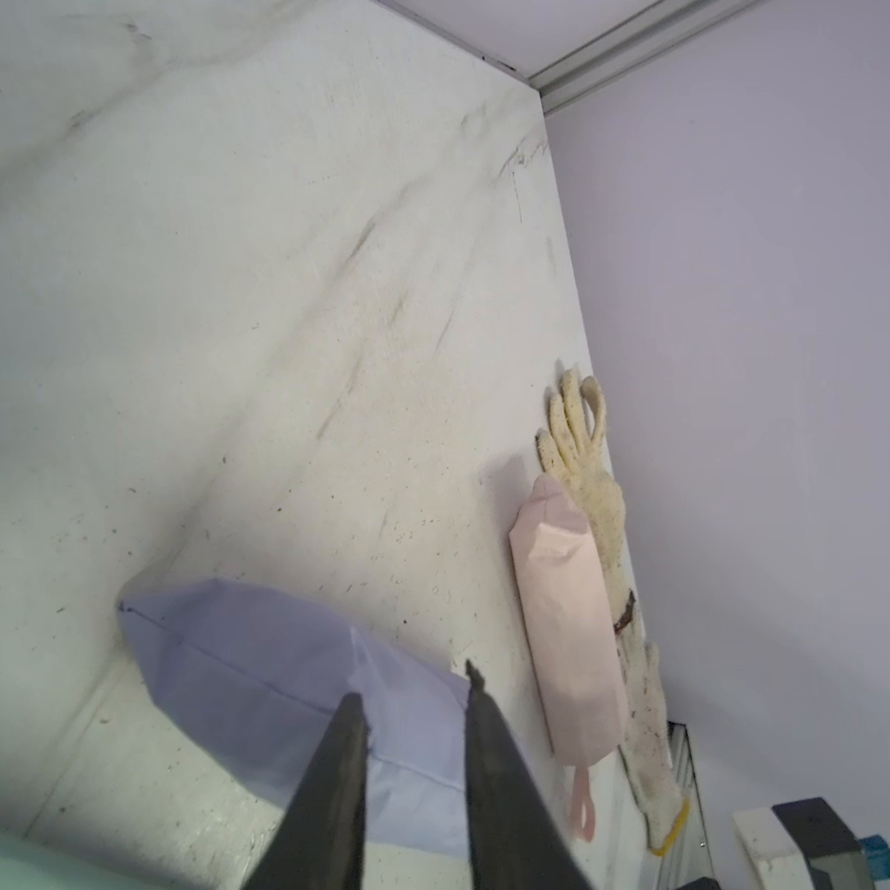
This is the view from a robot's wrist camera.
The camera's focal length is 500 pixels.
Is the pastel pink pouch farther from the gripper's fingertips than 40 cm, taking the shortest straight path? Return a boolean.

false

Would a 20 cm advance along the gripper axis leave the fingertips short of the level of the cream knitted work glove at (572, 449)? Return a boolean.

true

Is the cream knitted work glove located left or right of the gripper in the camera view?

right

